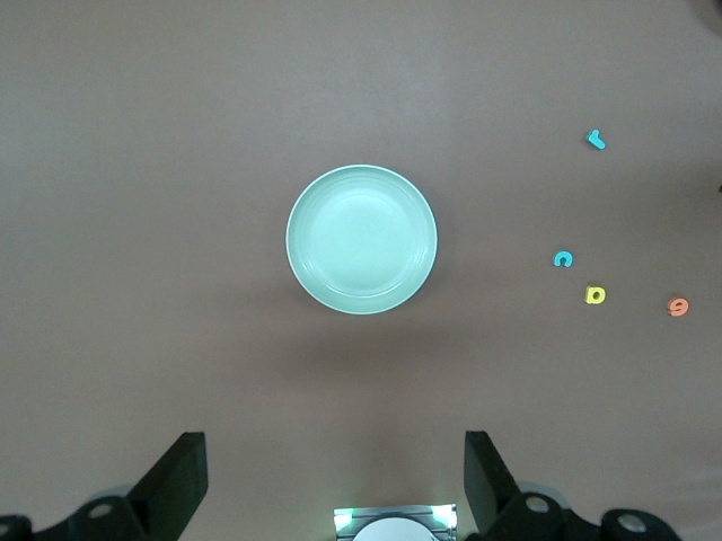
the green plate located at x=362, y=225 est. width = 19.4 centimetres.
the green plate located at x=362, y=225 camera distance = 58.2 centimetres.
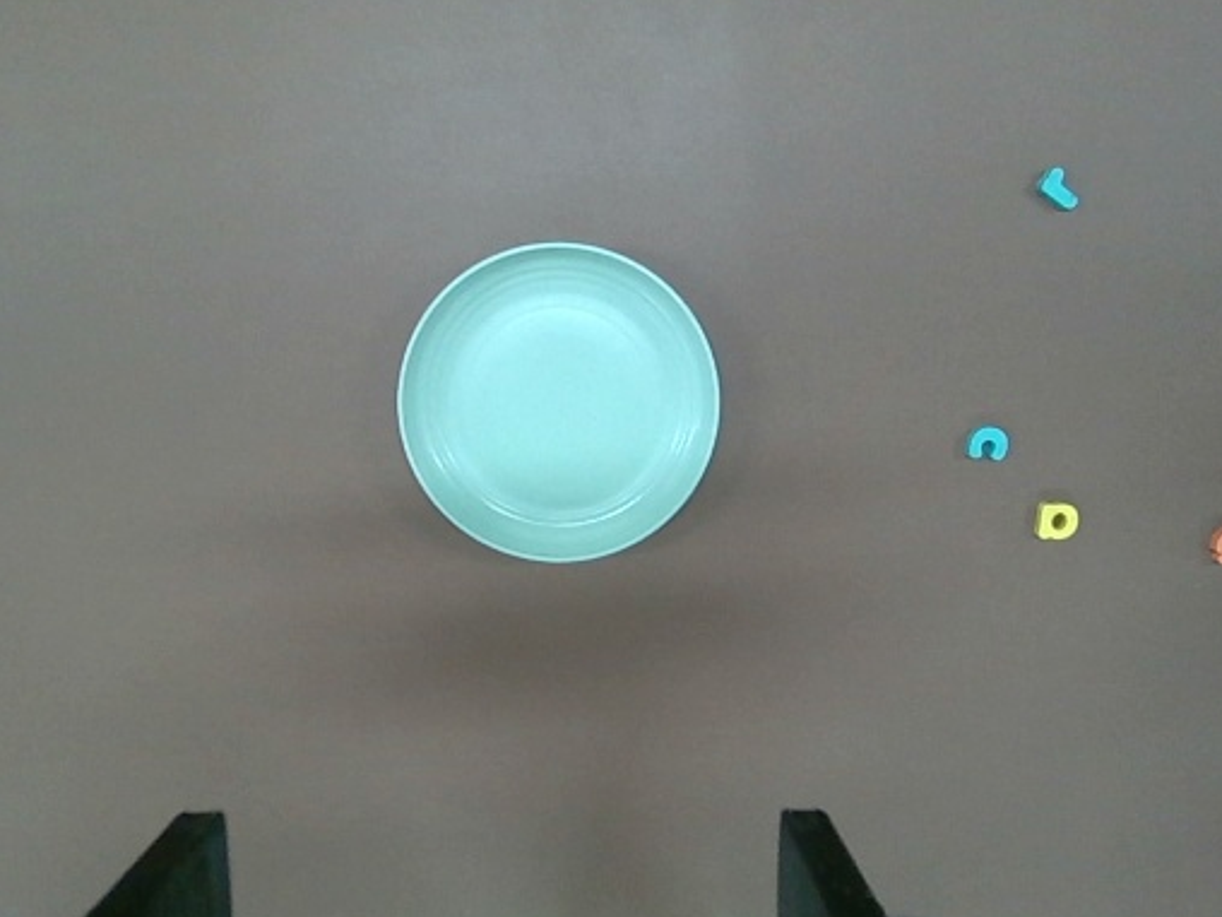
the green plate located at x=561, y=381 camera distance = 58.4 centimetres.
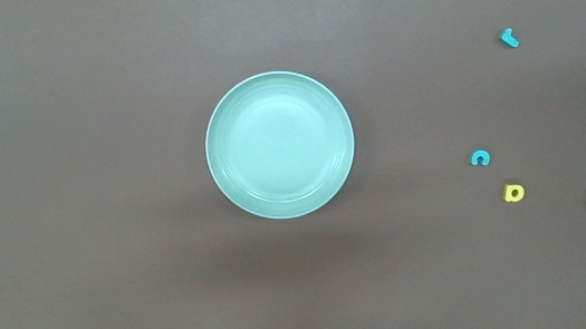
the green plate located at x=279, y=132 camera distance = 58.6 centimetres.
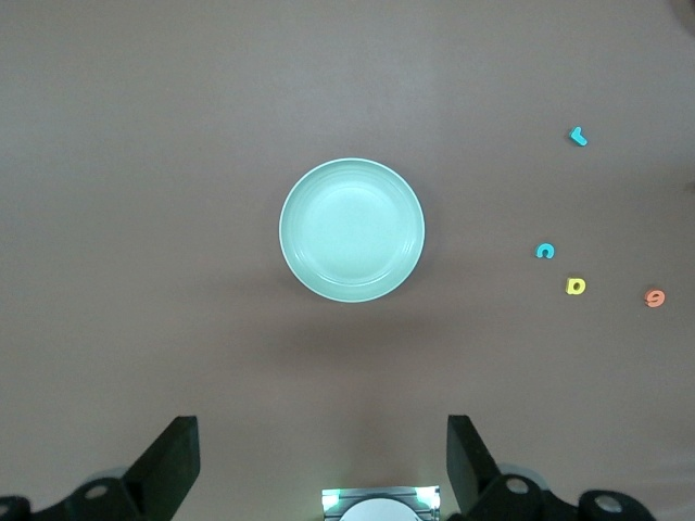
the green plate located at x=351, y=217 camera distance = 58.2 centimetres.
